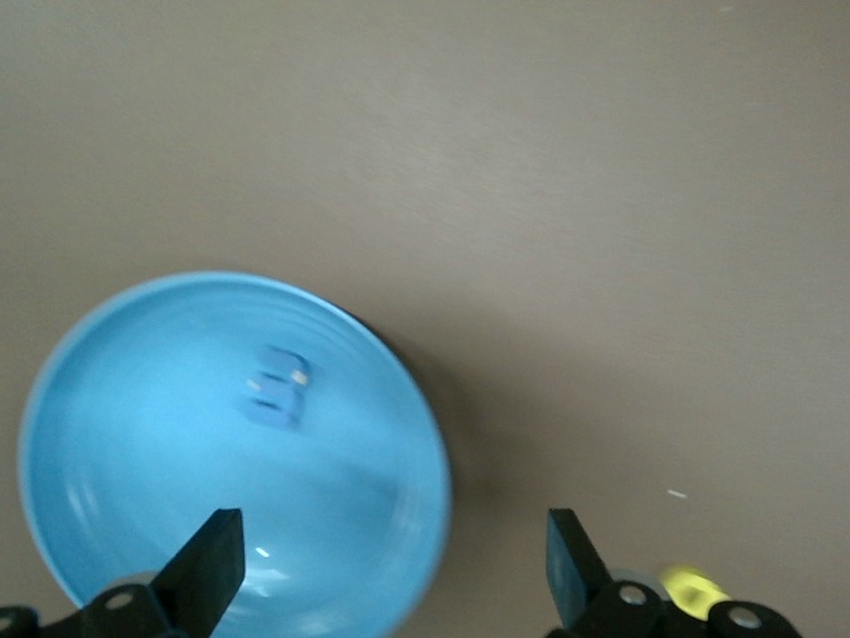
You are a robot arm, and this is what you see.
What lateral offset separates the blue plate at column 207, row 391 from the gripper's fingertips (cm)? 9.7 cm left
To point my fingers straight at the blue plate at column 207, row 391, up or down in my image? up
How much further along its pointing direction must the tool tip go to reach the level of the blue plate at column 207, row 391 (cm)? 8.6 cm
